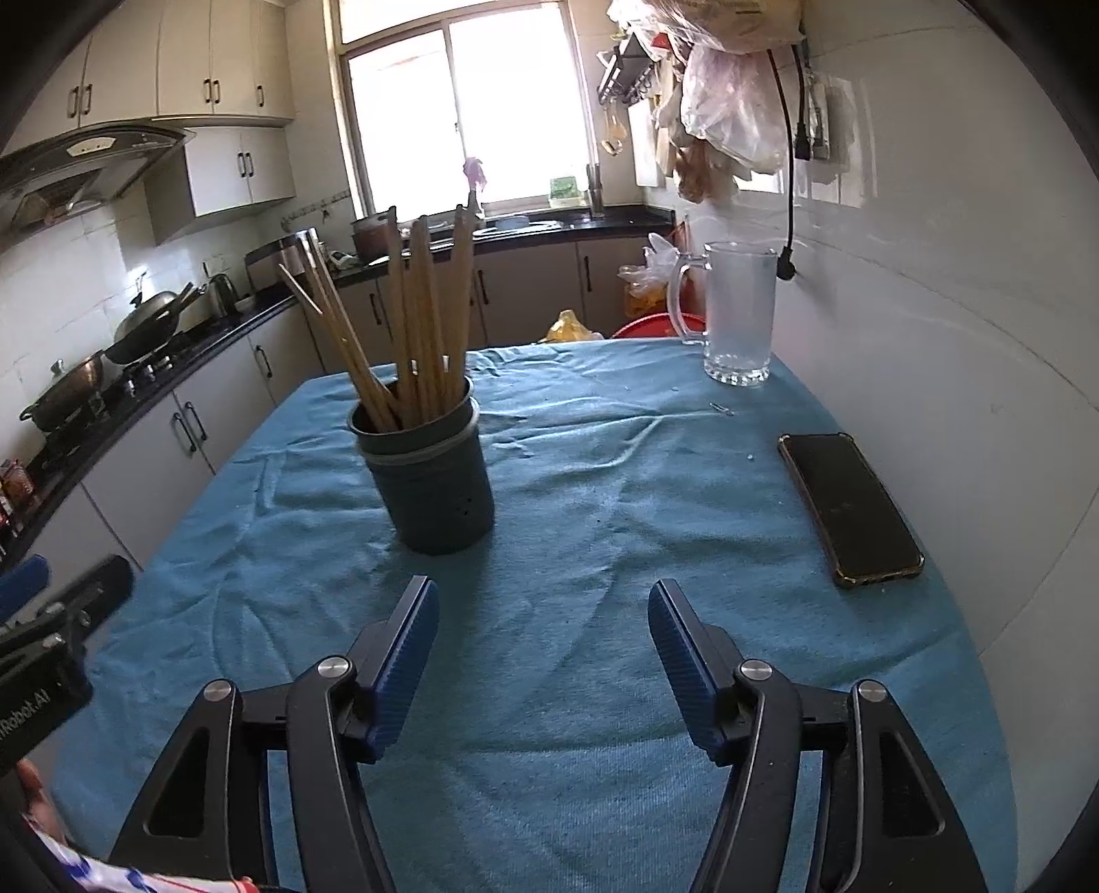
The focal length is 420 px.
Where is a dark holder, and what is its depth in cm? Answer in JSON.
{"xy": [429, 472], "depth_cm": 24.0}
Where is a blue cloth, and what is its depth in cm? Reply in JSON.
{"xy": [543, 761], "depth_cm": 16.7}
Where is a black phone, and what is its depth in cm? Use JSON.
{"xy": [860, 525], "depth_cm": 23.6}
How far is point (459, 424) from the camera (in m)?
0.239
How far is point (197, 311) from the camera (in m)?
1.294
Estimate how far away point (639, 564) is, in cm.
25.7
